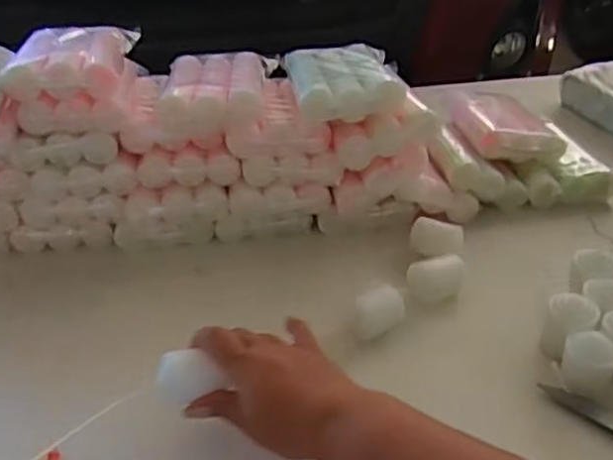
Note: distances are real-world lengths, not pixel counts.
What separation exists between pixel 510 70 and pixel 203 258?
105.1 cm

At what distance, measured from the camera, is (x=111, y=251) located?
0.668 m

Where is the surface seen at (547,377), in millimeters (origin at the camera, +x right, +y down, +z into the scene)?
(183, 112, 495)

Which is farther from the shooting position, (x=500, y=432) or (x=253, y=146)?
(x=253, y=146)

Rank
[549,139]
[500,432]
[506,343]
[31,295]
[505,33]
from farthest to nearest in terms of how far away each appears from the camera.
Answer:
[505,33], [549,139], [31,295], [506,343], [500,432]

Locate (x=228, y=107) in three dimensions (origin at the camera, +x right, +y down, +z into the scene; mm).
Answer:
(-73, -114, 606)

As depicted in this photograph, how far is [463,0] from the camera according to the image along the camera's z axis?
4.246ft

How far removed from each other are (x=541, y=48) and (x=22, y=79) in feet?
4.733

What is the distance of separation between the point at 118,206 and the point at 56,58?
15.2 centimetres

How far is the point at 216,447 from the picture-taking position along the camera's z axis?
438 millimetres

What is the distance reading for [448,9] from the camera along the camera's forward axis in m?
1.284

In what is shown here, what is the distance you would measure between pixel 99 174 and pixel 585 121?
0.641m

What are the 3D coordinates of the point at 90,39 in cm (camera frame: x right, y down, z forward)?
(-21.7, -19.2, 65.1)

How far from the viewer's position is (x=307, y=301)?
578 mm

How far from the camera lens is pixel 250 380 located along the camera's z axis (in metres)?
0.423

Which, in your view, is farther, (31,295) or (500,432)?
(31,295)

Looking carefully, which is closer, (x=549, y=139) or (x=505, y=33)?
(x=549, y=139)

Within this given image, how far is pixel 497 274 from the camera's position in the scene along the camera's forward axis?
0.609 metres

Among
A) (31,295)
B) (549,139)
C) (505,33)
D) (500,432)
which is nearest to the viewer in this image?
(500,432)

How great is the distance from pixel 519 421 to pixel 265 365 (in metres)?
0.192

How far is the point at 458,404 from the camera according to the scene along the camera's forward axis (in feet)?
1.617

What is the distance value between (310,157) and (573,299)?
275mm

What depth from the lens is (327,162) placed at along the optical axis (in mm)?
645
